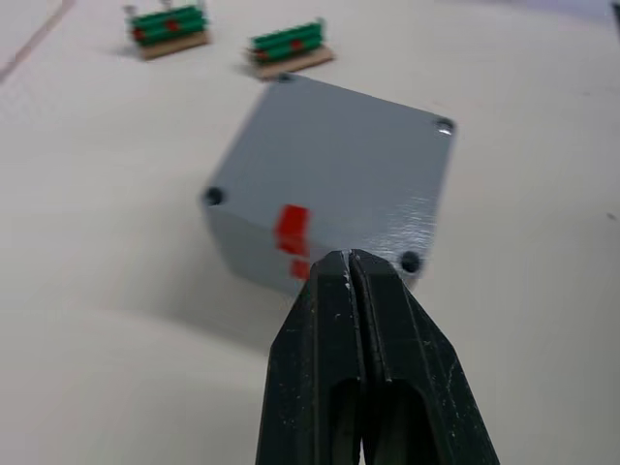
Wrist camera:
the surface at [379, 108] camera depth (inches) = 5
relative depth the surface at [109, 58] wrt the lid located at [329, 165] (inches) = 4
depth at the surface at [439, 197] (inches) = 4
